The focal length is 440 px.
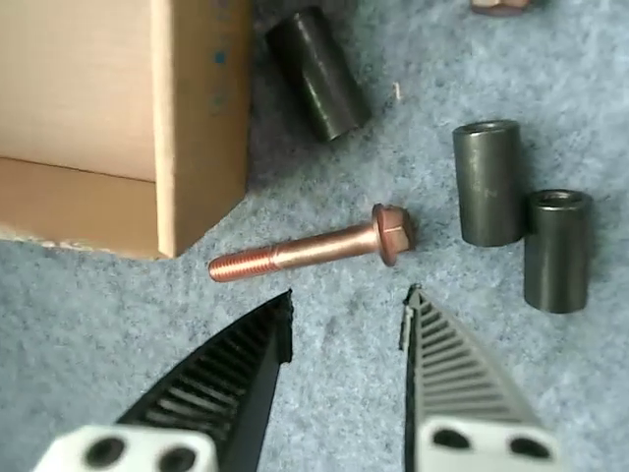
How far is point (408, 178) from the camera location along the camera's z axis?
143 millimetres

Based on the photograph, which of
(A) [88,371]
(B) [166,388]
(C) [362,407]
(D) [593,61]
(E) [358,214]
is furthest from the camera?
(A) [88,371]

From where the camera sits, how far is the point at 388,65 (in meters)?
0.132

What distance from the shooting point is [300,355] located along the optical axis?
0.584 feet

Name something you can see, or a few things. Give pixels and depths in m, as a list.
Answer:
- bolt (305,249): 0.153 m

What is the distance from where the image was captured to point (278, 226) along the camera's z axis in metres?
0.158

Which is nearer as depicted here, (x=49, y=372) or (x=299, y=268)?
(x=299, y=268)

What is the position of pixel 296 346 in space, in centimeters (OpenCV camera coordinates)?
(-0.7, 4.4, 17.7)

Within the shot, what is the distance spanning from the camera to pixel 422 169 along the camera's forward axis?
14.1cm

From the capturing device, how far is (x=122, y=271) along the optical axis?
18.0 cm

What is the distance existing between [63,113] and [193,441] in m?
0.133

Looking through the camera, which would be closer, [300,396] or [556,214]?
[556,214]

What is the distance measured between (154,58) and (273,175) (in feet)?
0.220

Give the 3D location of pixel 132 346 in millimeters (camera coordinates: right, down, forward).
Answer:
(-79, 48, 194)

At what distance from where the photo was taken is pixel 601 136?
0.417ft

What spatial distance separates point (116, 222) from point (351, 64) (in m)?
0.081

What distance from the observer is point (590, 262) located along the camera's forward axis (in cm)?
14.1

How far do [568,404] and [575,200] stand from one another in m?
0.082
